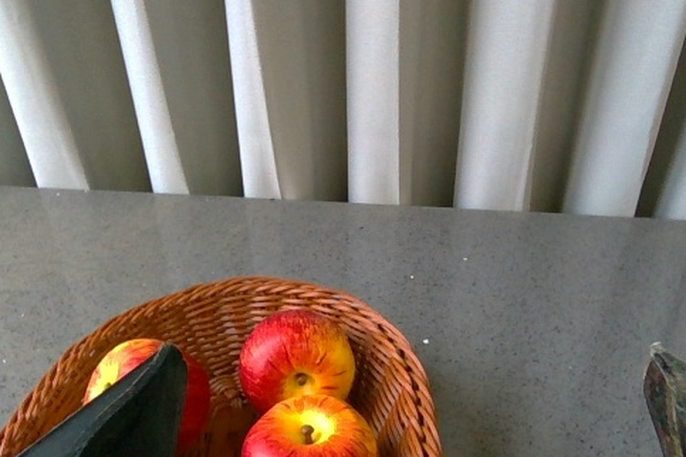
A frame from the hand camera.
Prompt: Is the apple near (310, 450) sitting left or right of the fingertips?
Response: left

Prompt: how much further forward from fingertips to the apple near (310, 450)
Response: 0.111 meters

